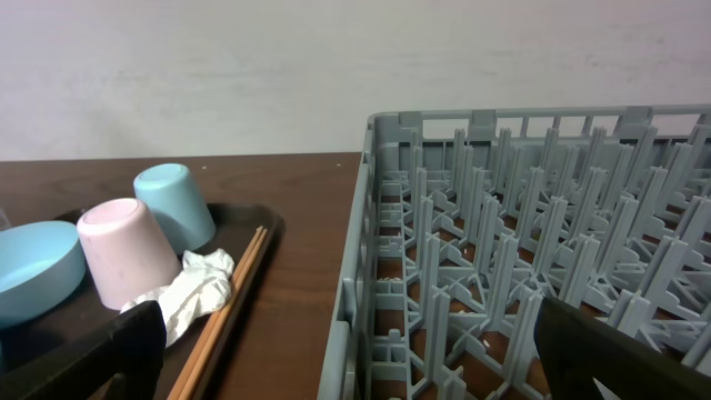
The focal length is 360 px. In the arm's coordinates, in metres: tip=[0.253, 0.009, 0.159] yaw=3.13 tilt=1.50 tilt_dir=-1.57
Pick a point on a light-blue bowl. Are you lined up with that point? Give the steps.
Light-blue bowl: pixel (48, 271)
Going straight down, the gripper lands: below the picture
Error right in the picture ~ -0.277 m
Error up in the picture ~ 0.174 m
Picture right, in the arm's axes = (cos(yaw), sin(yaw)) = (cos(3.13), sin(3.13)) = (-1.000, 0.012)
Picture up, in the arm's axes = (-sin(yaw), cos(yaw)) = (-0.012, -1.000)
Move = error right * picture right + error up * picture up = -0.277 * (-1.000, 0.012) + 0.174 * (-0.012, -1.000) = (0.275, -0.177) m
Target = tip + move = (0.253, 0.009) + (0.275, -0.177) = (0.528, -0.168) m
Length of the move = sqrt(0.275**2 + (-0.177)**2) = 0.327 m
Lined up (within 0.02 m)? 0.327 >= 0.02, so no
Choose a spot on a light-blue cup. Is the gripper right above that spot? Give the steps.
Light-blue cup: pixel (167, 189)
Going straight down, the gripper lands: below the picture
Error right in the picture ~ -0.197 m
Error up in the picture ~ 0.257 m
Picture right, in the arm's axes = (cos(yaw), sin(yaw)) = (cos(3.13), sin(3.13)) = (-1.000, 0.012)
Picture up, in the arm's axes = (-sin(yaw), cos(yaw)) = (-0.012, -1.000)
Move = error right * picture right + error up * picture up = -0.197 * (-1.000, 0.012) + 0.257 * (-0.012, -1.000) = (0.194, -0.259) m
Target = tip + move = (0.253, 0.009) + (0.194, -0.259) = (0.447, -0.250) m
Length of the move = sqrt(0.194**2 + (-0.259)**2) = 0.324 m
Lined up (within 0.02 m)? 0.324 >= 0.02, so no
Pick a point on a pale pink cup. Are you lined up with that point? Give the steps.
Pale pink cup: pixel (131, 260)
Going straight down, the gripper lands: below the picture
Error right in the picture ~ -0.204 m
Error up in the picture ~ 0.181 m
Picture right, in the arm's axes = (cos(yaw), sin(yaw)) = (cos(3.13), sin(3.13)) = (-1.000, 0.012)
Picture up, in the arm's axes = (-sin(yaw), cos(yaw)) = (-0.012, -1.000)
Move = error right * picture right + error up * picture up = -0.204 * (-1.000, 0.012) + 0.181 * (-0.012, -1.000) = (0.202, -0.183) m
Target = tip + move = (0.253, 0.009) + (0.202, -0.183) = (0.455, -0.174) m
Length of the move = sqrt(0.202**2 + (-0.183)**2) = 0.273 m
Lined up (within 0.02 m)? 0.273 >= 0.02, so no
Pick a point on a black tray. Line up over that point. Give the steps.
Black tray: pixel (30, 339)
Going straight down, the gripper lands: below the picture
Error right in the picture ~ -0.289 m
Error up in the picture ~ 0.141 m
Picture right, in the arm's axes = (cos(yaw), sin(yaw)) = (cos(3.13), sin(3.13)) = (-1.000, 0.012)
Picture up, in the arm's axes = (-sin(yaw), cos(yaw)) = (-0.012, -1.000)
Move = error right * picture right + error up * picture up = -0.289 * (-1.000, 0.012) + 0.141 * (-0.012, -1.000) = (0.287, -0.144) m
Target = tip + move = (0.253, 0.009) + (0.287, -0.144) = (0.540, -0.135) m
Length of the move = sqrt(0.287**2 + (-0.144)**2) = 0.321 m
Lined up to begin with (within 0.02 m)? 0.321 >= 0.02, so no
